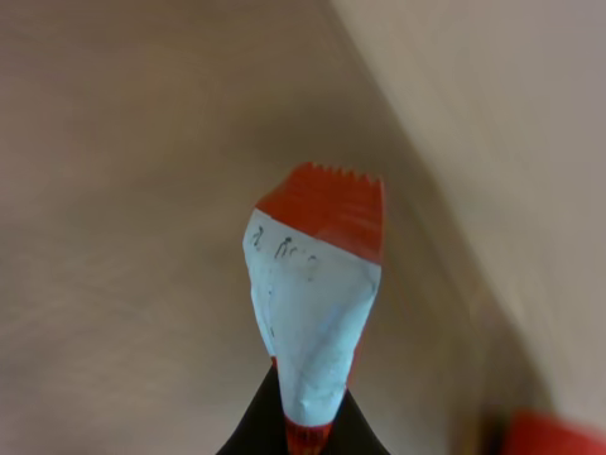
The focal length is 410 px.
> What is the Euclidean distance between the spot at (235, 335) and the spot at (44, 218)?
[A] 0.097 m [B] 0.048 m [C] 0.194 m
A
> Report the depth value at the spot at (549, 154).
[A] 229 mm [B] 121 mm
A
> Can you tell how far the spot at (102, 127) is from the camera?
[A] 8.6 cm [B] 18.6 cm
B
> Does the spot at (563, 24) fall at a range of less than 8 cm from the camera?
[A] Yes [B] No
B
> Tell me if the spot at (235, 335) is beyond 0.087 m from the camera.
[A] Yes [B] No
A
